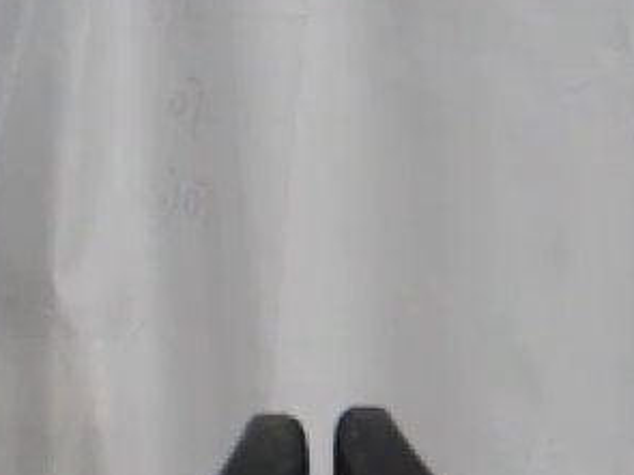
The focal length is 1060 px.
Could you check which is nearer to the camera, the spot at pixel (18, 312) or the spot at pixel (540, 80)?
The spot at pixel (540, 80), it seems.
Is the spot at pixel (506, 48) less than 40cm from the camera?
no
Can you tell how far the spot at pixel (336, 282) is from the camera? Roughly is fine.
Roughly 74cm.
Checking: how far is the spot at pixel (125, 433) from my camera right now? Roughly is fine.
Looks like 82cm.
